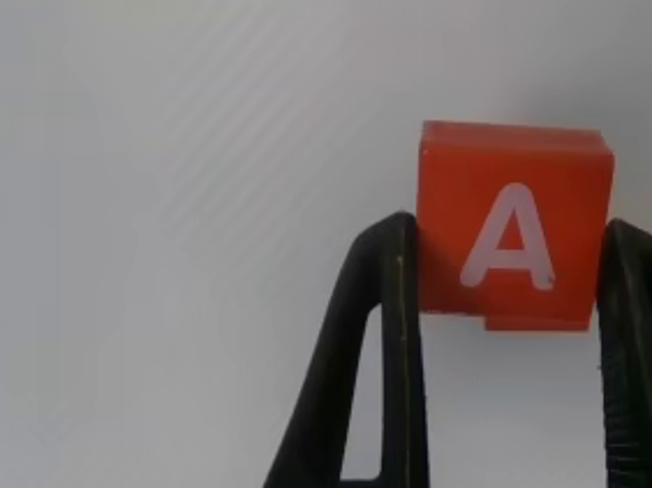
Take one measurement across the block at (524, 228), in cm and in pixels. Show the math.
True size ≈ 2.9 cm
Opposite edges: (418, 223), (603, 232)
Size in pixels = sqrt((603 - 418)^2 + (232 - 223)^2) = 185 px
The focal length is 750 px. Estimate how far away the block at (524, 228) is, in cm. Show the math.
Distance = focal length * true size / size in pixels = 750 * 2.9 / 185 = 11.8 cm
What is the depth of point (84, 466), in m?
0.247
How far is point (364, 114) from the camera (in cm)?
20.3
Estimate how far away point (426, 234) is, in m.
0.118
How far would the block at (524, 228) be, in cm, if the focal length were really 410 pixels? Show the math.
Distance = focal length * true size / size in pixels = 410 * 2.9 / 185 = 6.4 cm
